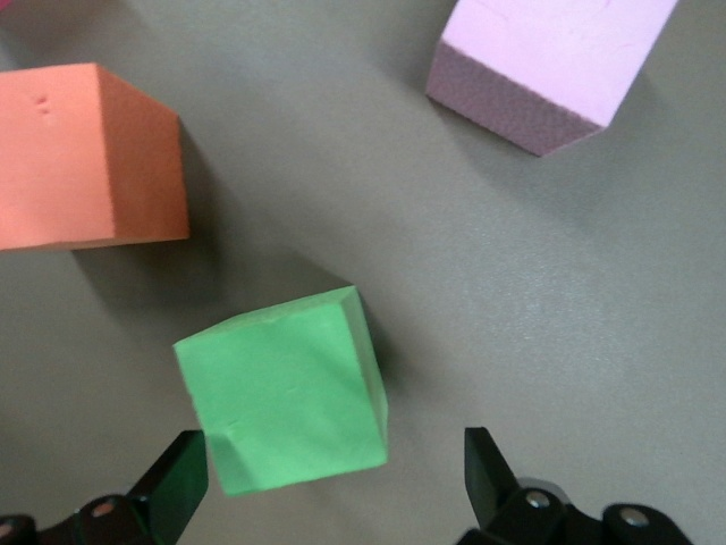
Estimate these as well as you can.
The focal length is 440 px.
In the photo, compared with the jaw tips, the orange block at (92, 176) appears higher.
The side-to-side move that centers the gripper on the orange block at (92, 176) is 82 millimeters to the left.
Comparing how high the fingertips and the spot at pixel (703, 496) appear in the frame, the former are higher.
